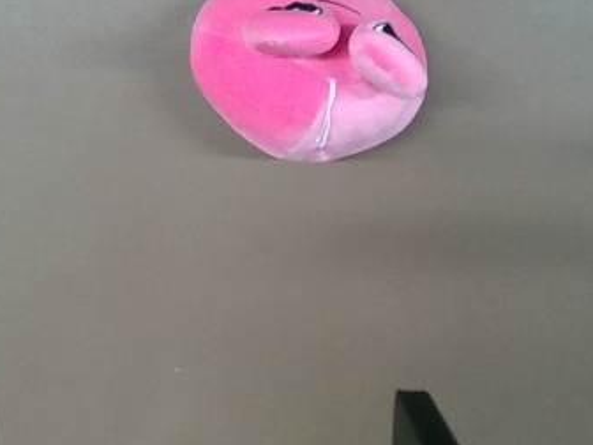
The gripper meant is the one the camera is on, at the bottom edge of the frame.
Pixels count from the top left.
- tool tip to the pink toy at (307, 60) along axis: 0.314 m
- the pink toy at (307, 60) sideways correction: right 0.058 m
